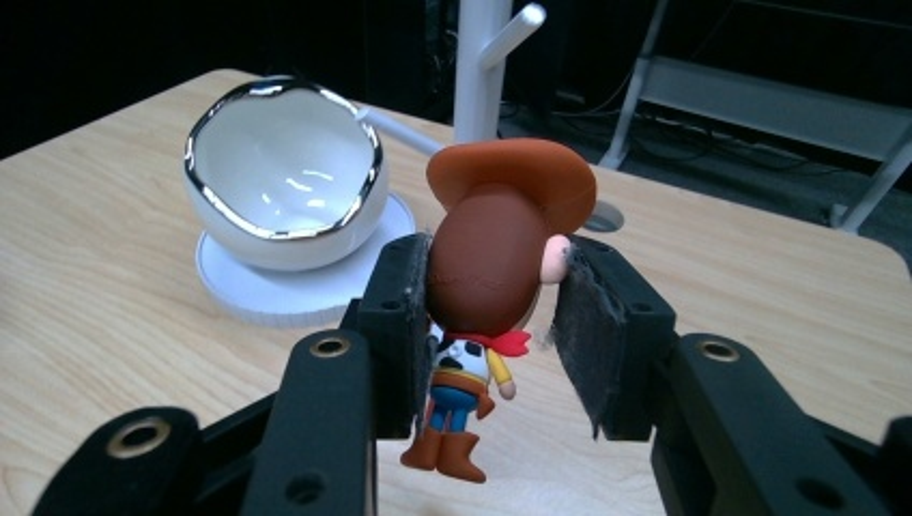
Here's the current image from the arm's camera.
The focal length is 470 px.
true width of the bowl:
4.9 in
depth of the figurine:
4.2 in
